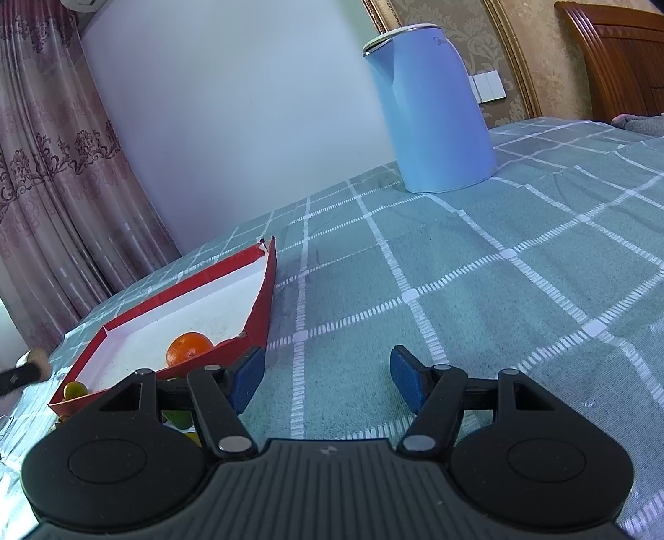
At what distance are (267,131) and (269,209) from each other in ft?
1.027

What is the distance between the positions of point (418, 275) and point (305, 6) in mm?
1077

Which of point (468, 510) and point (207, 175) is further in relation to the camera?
point (207, 175)

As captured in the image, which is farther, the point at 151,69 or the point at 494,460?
the point at 151,69

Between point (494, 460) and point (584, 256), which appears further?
point (584, 256)

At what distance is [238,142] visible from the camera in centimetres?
110.5

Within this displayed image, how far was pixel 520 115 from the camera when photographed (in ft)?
2.461

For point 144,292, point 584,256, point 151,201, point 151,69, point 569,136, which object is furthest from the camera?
point 151,201

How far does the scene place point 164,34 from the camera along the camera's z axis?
2.915 feet

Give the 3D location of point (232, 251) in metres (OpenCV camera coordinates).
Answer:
(-0.173, -0.032, 0.524)

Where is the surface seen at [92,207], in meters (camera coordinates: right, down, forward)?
(-0.979, -0.264, 0.991)

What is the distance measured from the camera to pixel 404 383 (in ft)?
0.358

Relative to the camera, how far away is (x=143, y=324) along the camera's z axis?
1.306ft

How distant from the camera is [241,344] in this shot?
7.83 inches

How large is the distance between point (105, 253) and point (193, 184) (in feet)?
1.579

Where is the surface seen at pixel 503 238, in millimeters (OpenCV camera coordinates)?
(148, -28, 242)

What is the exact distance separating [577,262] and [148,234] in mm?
1558

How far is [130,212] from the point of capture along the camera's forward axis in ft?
4.025

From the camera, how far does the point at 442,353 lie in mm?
169

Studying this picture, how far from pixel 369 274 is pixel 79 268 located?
1137 millimetres

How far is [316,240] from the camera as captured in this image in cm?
41.3

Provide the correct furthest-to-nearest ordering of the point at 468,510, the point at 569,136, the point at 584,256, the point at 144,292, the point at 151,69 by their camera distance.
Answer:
the point at 151,69
the point at 144,292
the point at 569,136
the point at 584,256
the point at 468,510

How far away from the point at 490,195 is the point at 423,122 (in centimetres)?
12.8
